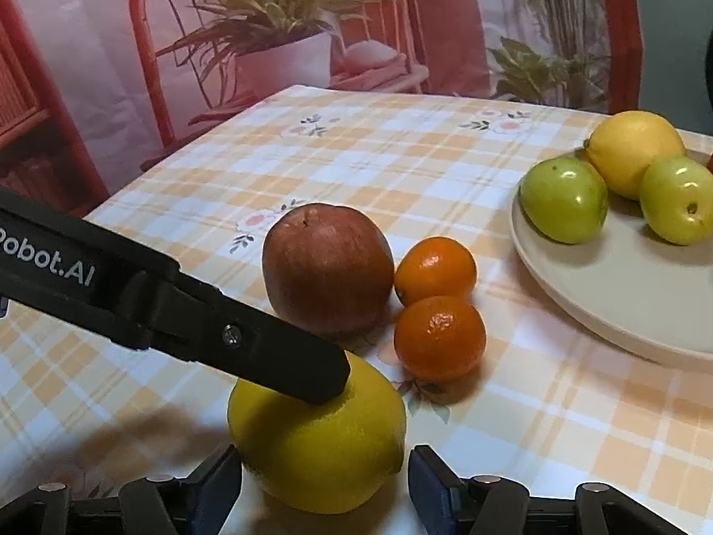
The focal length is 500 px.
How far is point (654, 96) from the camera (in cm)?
104.6
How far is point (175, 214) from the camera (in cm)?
39.9
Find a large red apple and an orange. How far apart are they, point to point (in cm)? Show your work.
Large red apple: at (324, 261), depth: about 20.7 cm
Orange: at (439, 335), depth: about 18.8 cm
Offset across the image: about 5.4 cm
Depth offset = 20.7 - 18.8 = 1.9 cm
Distance = sqrt(offset across the image^2 + depth offset^2) = sqrt(5.4^2 + 1.9^2) = 5.7 cm
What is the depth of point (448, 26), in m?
0.65
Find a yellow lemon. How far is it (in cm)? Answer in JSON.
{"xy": [324, 458], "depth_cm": 13.2}
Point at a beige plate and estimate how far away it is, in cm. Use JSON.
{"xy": [664, 303], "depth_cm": 19.4}
